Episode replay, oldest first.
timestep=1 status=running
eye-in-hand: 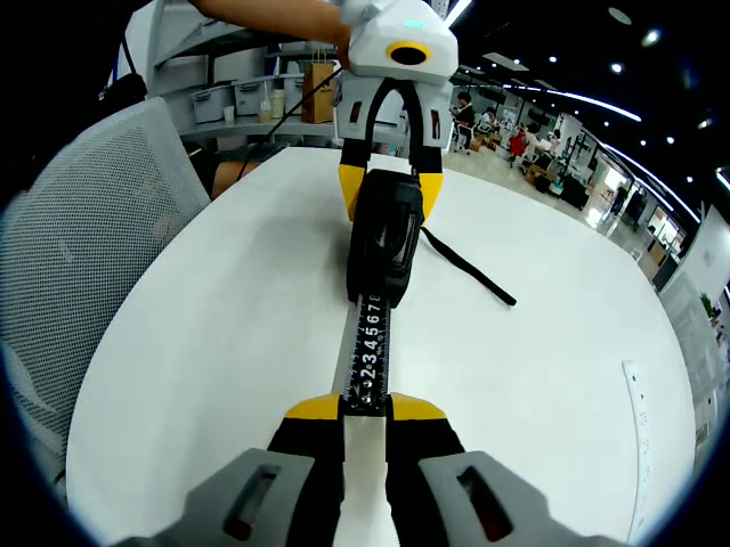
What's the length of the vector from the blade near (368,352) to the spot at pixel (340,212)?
0.193 metres
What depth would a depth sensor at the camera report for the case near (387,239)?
0.153 metres
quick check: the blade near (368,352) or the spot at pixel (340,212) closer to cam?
The blade near (368,352)
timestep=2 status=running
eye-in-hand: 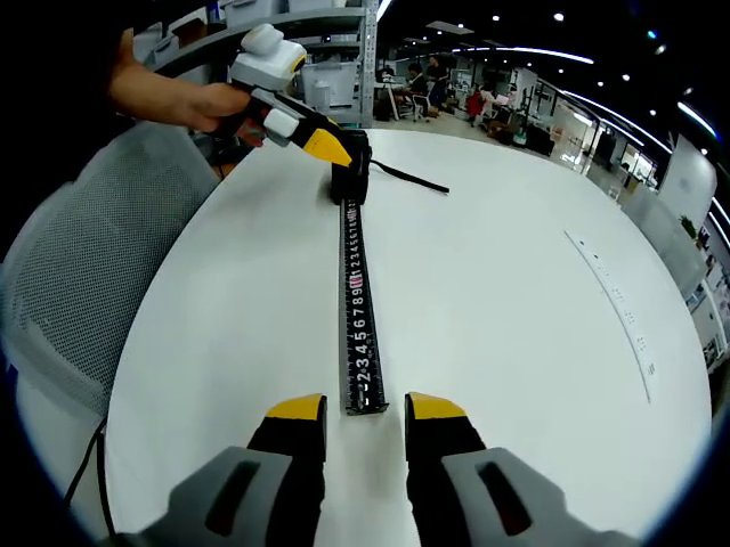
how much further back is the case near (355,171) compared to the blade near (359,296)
0.077 metres
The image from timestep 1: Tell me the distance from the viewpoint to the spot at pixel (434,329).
0.183 metres
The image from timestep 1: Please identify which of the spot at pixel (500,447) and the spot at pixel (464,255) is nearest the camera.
The spot at pixel (500,447)
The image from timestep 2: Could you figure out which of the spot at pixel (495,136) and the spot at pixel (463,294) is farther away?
The spot at pixel (495,136)
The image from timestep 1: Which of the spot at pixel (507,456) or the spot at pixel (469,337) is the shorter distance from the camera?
The spot at pixel (507,456)
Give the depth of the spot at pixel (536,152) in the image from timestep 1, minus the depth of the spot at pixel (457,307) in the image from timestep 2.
3.441 metres
